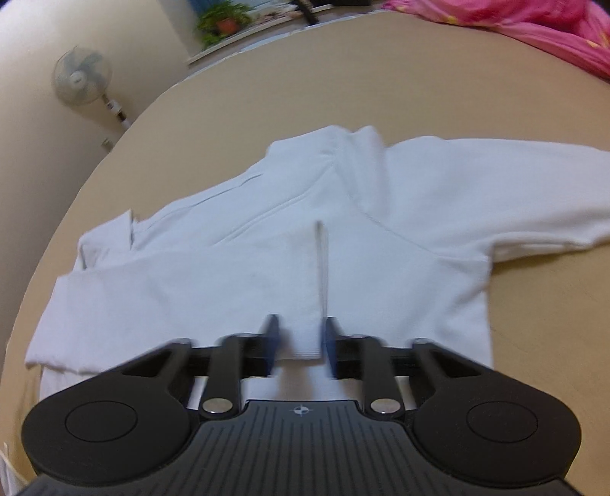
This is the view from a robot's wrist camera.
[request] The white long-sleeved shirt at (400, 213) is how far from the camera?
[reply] 18.3 centimeters
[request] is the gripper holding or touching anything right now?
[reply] can't tell for sure
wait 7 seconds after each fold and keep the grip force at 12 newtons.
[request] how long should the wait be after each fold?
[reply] 7 seconds
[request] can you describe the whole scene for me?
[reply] a white shirt lies on a big tan surface, with one sleeve folded across it and the other stretched out to the right. a black two-fingered gripper comes in from the bottom of the view. in the background there's a fan by a pale wall, a potted plant and some bright pink fabric.
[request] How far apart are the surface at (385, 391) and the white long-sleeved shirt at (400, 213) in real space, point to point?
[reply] 14.2 centimeters
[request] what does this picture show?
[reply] a black gripper is over a white shirt laid out on a tan surface with one side folded in.
